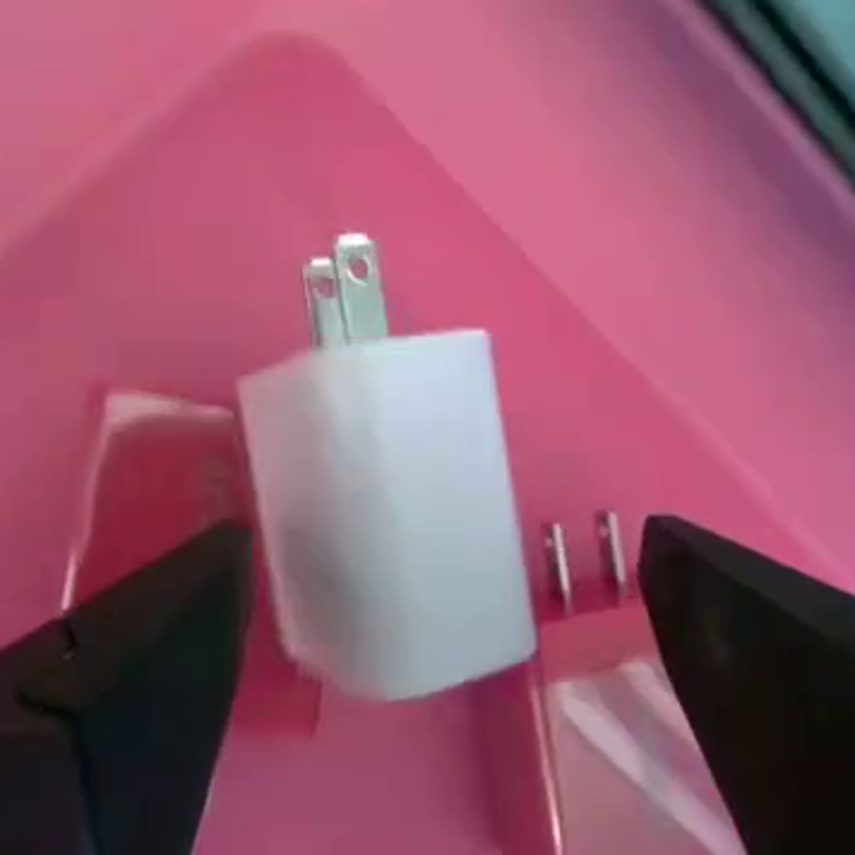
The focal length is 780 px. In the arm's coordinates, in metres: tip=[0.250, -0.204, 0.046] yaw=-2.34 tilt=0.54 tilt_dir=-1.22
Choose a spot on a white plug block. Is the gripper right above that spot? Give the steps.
White plug block: at (373, 426)
Spot straight below the gripper: (459, 554)
Error right in the image ≈ -0.014 m
Error up in the image ≈ 0.017 m
Image right, in the arm's axes = (cos(yaw), sin(yaw)) = (cos(-2.34), sin(-2.34)) = (-0.696, -0.718)
Image up, in the arm's axes = (-sin(yaw), cos(yaw)) = (0.718, -0.696)
Move = error right × image right + error up × image up = -0.014 × (-0.696, -0.718) + 0.017 × (0.718, -0.696) = (0.022, -0.002) m
New position = tip + move = (0.250, -0.204) + (0.022, -0.002) = (0.272, -0.206) m
Distance to move = √(0.022² + (-0.002)²) = 0.022 m
Lined up (within 0.02 m)? 0.022 ≥ 0.02, so no
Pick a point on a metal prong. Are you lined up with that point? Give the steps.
Metal prong: at (555, 539)
Spot straight below the gripper: (459, 554)
Error right in the image ≈ 0.044 m
Error up in the image ≈ 0.001 m
Image right, in the arm's axes = (cos(yaw), sin(yaw)) = (cos(-2.34), sin(-2.34)) = (-0.696, -0.718)
Image up, in the arm's axes = (-sin(yaw), cos(yaw)) = (0.718, -0.696)
Move = error right × image right + error up × image up = 0.044 × (-0.696, -0.718) + 0.001 × (0.718, -0.696) = (-0.030, -0.032) m
New position = tip + move = (0.250, -0.204) + (-0.030, -0.032) = (0.220, -0.236) m
Distance to move = √((-0.030)² + (-0.032)²) = 0.044 m
Lined up (within 0.02 m)? 0.044 ≥ 0.02, so no
